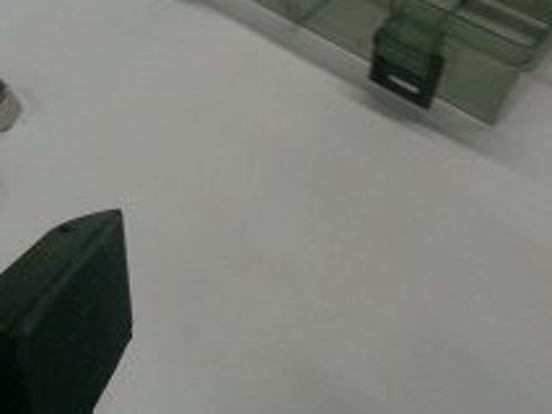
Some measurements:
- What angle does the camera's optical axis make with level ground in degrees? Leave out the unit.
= 59
